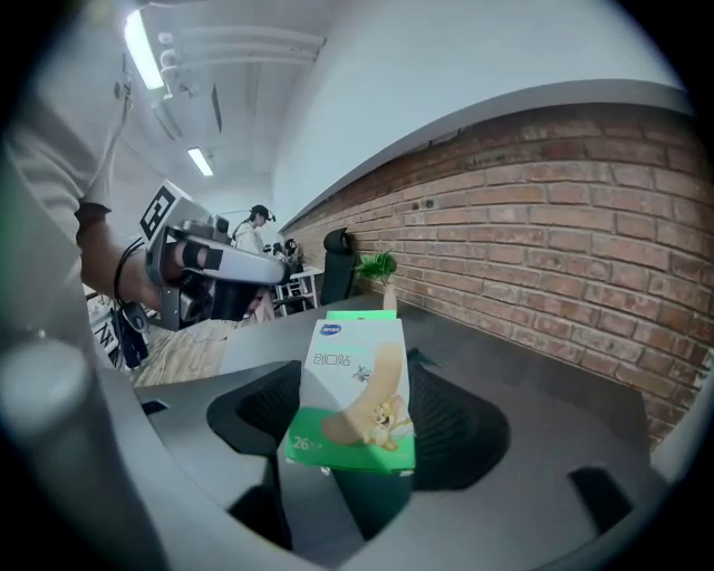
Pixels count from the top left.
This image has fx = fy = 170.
- Camera distance of the spot at pixel [358, 316] (inches)? Digits only.
= 4.7
- In this picture, how far from the camera is the spot at pixel [431, 263] (inches)? Digits only.
= 25.8
- Say the depth of the spot at pixel [314, 398]. I need it in inches. Digits only.
= 3.4
